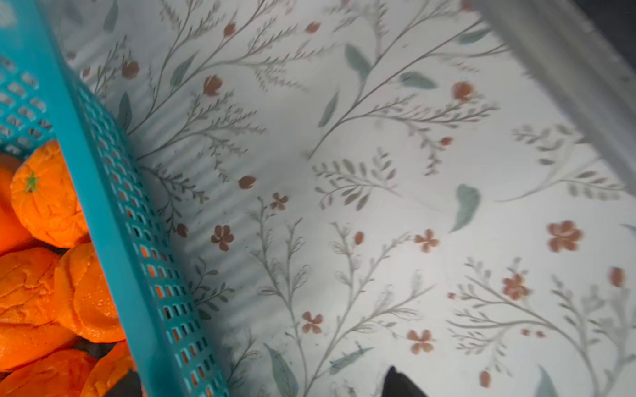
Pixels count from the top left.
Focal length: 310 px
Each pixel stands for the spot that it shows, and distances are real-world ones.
straight-line distance the spot at column 562, row 156 to the spot at column 481, row 186	4.4 centimeters
the spot at column 105, row 314 distance to camera	14.2 centimeters
the spot at column 571, row 228 observed depth	19.3 centimeters
the spot at column 562, row 156 range from camera	20.0 centimeters
point-to-point distance the spot at column 241, row 291–the spot at column 571, row 228	19.2 centimeters
depth to the spot at column 481, row 186	20.0 centimeters
the spot at column 467, row 3 distance from lens	21.6 centimeters
